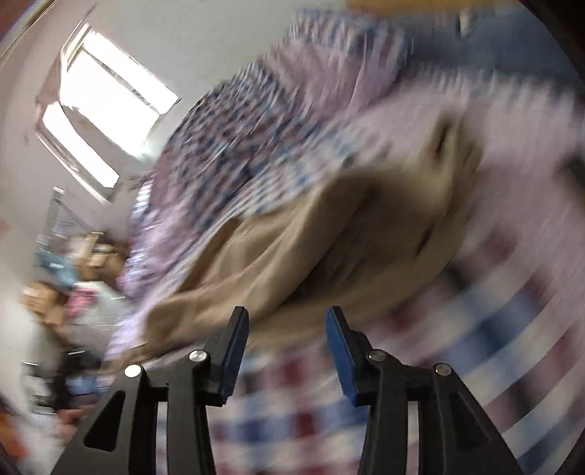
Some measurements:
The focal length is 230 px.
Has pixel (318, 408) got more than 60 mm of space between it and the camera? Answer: yep
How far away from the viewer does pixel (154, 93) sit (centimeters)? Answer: approximately 102 cm
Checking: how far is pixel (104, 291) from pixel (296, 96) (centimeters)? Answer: approximately 159 cm
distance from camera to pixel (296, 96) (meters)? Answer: approximately 0.62 m
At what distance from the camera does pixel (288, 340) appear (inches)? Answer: approximately 7 in
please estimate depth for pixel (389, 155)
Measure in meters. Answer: approximately 0.29 m
